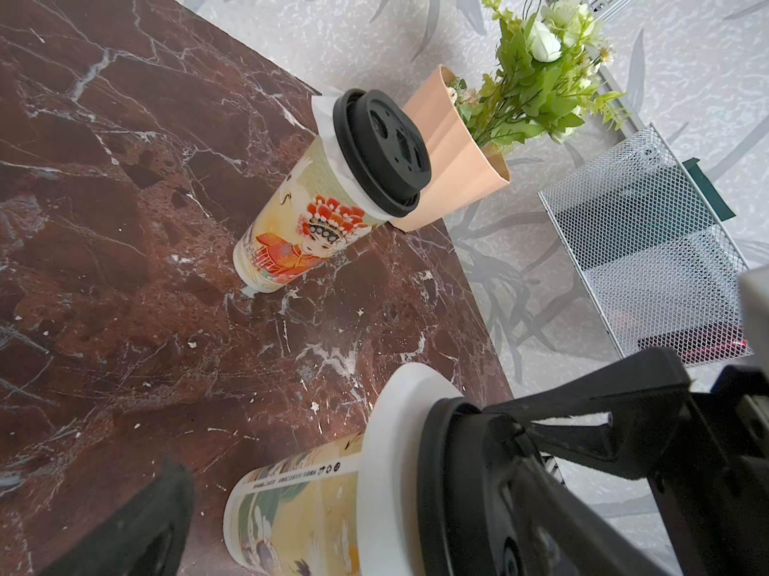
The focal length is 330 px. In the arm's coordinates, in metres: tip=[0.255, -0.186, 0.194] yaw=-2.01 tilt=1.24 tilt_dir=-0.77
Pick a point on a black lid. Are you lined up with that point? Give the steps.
Black lid: at (379, 137)
Where the gripper would land, going straight down: (143, 517)
Offset right in the picture ≈ 0.019 m
Offset up in the picture ≈ 0.181 m
Picture right, in the arm's axes = (cos(yaw), sin(yaw)) = (cos(-2.01), sin(-2.01)) = (-0.425, -0.905)
Picture up, in the arm's axes = (-sin(yaw), cos(yaw)) = (0.905, -0.425)
Move = offset right * picture right + offset up * picture up = 0.019 * (-0.425, -0.905) + 0.181 * (0.905, -0.425) = (0.156, -0.094) m
Target = tip + move = (0.255, -0.186) + (0.156, -0.094) = (0.411, -0.280) m
Distance to move = sqrt(0.156^2 + (-0.094)^2) = 0.182 m
Lined up (within 0.02 m)? 0.182 >= 0.02, so no
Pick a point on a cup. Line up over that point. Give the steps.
Cup: at (353, 184)
Where the gripper would land, going straight down: (143, 517)
Offset right in the picture ≈ 0.022 m
Offset up in the picture ≈ 0.167 m
Picture right, in the arm's axes = (cos(yaw), sin(yaw)) = (cos(-2.01), sin(-2.01)) = (-0.425, -0.905)
Picture up, in the arm's axes = (-sin(yaw), cos(yaw)) = (0.905, -0.425)
Move = offset right * picture right + offset up * picture up = 0.022 * (-0.425, -0.905) + 0.167 * (0.905, -0.425) = (0.142, -0.091) m
Target = tip + move = (0.255, -0.186) + (0.142, -0.091) = (0.397, -0.277) m
Distance to move = sqrt(0.142^2 + (-0.091)^2) = 0.169 m
Lined up already (within 0.02 m)? 0.169 >= 0.02, so no
